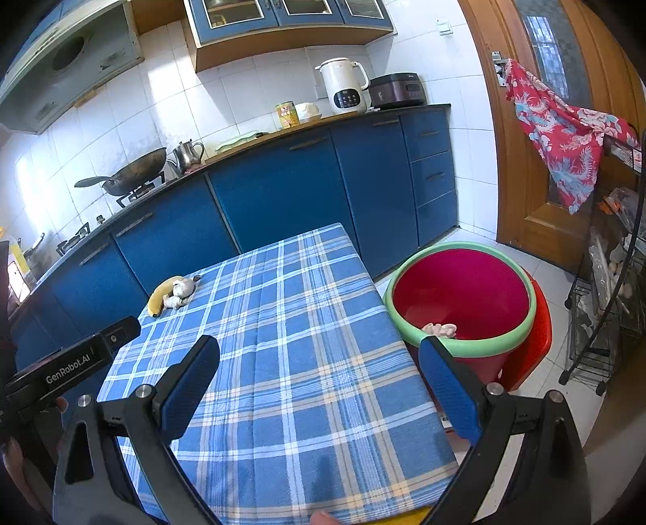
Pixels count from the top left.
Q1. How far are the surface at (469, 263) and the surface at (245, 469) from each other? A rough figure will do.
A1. Around 19 in

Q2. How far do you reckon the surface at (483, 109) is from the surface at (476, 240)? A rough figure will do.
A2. Around 30 in

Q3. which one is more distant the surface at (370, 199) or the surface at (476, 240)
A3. The surface at (476, 240)

